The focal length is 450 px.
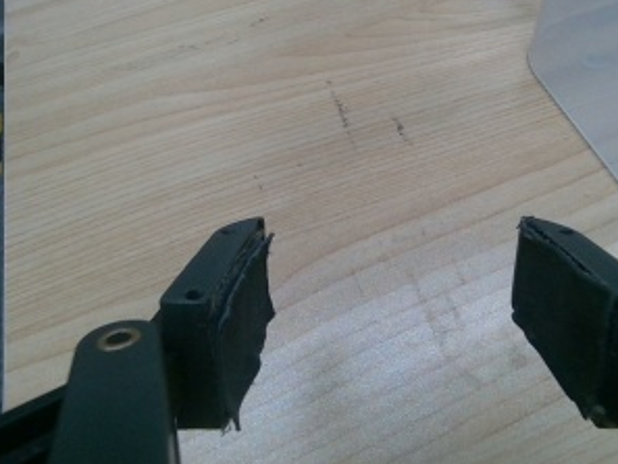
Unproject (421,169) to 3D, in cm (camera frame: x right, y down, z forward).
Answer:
(4.6, -2.5, 17.9)

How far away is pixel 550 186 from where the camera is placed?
0.17 meters

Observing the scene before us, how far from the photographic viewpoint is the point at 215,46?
0.23 m

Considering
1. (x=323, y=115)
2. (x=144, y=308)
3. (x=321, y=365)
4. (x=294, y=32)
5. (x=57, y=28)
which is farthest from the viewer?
(x=57, y=28)

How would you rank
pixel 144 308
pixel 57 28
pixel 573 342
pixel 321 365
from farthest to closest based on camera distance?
pixel 57 28 > pixel 144 308 > pixel 321 365 > pixel 573 342

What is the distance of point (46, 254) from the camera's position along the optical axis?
0.19 meters

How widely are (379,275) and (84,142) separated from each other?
0.15 metres

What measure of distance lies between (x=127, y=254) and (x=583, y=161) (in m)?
0.18

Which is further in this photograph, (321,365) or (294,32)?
(294,32)

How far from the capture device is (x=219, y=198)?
0.19 metres

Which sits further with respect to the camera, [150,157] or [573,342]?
[150,157]

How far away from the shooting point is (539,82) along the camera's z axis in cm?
18.8

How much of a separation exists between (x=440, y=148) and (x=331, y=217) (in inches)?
2.10

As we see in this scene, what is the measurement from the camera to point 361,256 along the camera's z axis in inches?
6.57

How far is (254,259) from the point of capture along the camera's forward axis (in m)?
0.09

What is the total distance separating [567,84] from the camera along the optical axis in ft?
0.56

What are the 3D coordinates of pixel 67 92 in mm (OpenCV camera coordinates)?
(-118, -68, 230)

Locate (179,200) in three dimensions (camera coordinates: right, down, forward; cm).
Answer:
(-5.3, -1.3, 19.1)

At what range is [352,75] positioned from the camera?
8.13 inches

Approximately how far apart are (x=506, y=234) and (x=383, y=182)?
0.167 feet

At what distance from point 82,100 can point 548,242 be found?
220mm

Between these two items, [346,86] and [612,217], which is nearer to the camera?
[612,217]

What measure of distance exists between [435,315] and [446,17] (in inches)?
5.87
